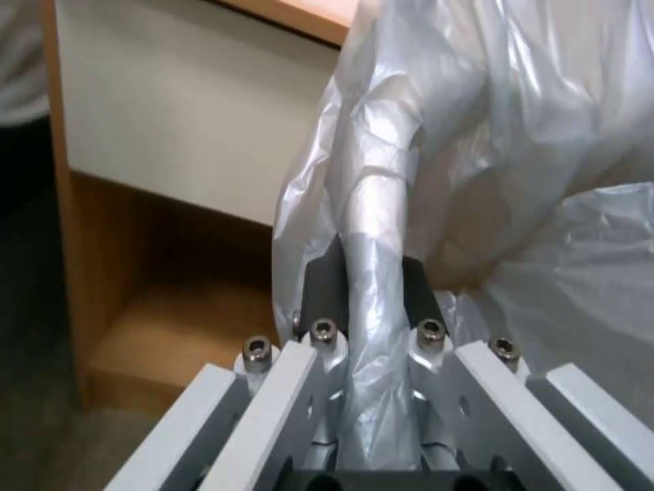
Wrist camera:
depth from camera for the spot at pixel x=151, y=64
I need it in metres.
0.289 metres.
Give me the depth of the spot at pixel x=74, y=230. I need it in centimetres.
35.3 centimetres.
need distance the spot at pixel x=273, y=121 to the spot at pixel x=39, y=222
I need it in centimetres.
52.7 centimetres.
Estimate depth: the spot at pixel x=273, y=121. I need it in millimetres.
310 millimetres.
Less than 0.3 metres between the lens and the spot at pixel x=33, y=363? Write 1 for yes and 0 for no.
0
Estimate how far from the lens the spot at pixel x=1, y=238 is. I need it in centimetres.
52.6 centimetres.
